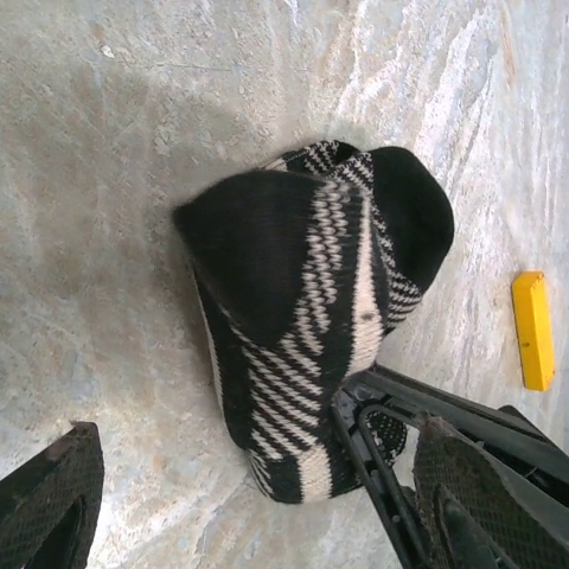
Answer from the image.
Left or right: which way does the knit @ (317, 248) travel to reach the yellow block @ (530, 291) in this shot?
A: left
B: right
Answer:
B
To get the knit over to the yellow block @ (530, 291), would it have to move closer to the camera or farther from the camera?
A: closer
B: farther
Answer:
B
